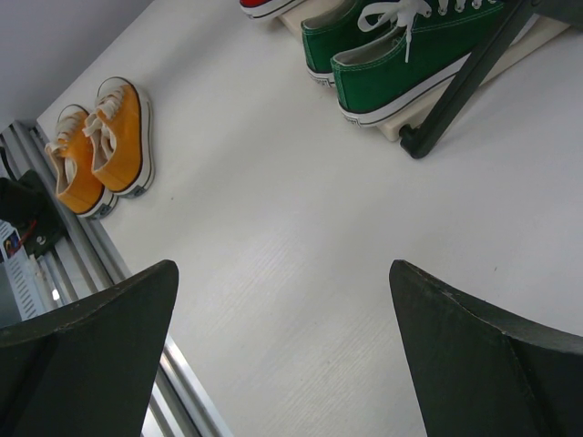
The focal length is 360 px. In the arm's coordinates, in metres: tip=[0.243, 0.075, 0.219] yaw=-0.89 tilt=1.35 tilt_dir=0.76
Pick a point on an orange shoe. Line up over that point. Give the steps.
Orange shoe: at (84, 195)
Spot straight below the gripper: (364, 340)
Gap right in the picture ≈ -0.361 m
Gap up in the picture ≈ 0.205 m
Picture right, in the arm's axes = (cos(yaw), sin(yaw)) = (cos(-0.89), sin(-0.89)) = (0.629, -0.777)
Picture up, in the arm's axes = (-sin(yaw), cos(yaw)) = (0.777, 0.629)
Move = gap right × picture right + gap up × picture up = -0.361 × (0.629, -0.777) + 0.205 × (0.777, 0.629) = (-0.068, 0.409) m
New position = tip + move = (0.243, 0.075) + (-0.068, 0.409) = (0.175, 0.484) m
Length of the move = √((-0.068)² + 0.409²) = 0.415 m
Lined up to begin with (within 0.02 m)? 0.415 ≥ 0.02, so no
